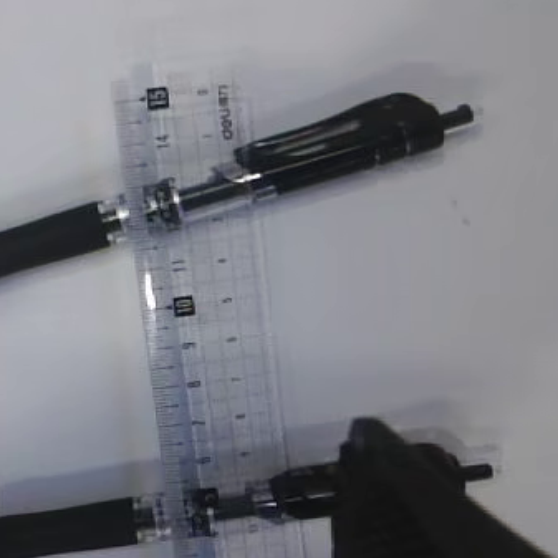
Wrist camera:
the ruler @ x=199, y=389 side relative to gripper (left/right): right
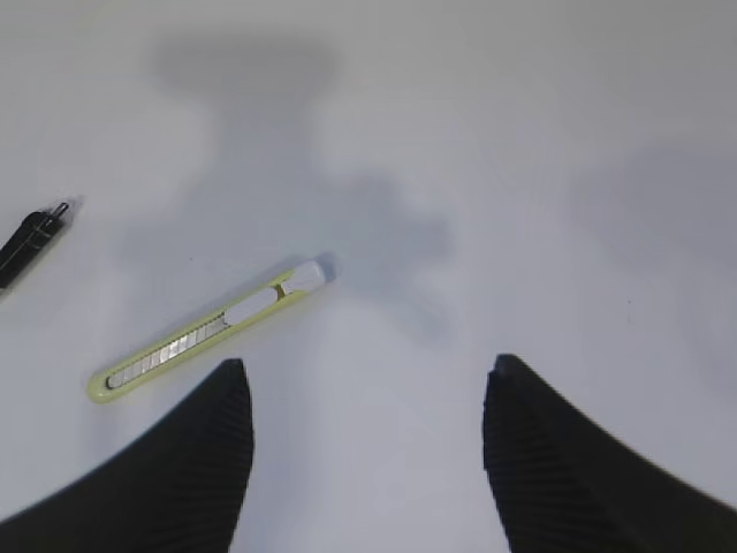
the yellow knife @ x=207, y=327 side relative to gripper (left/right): left
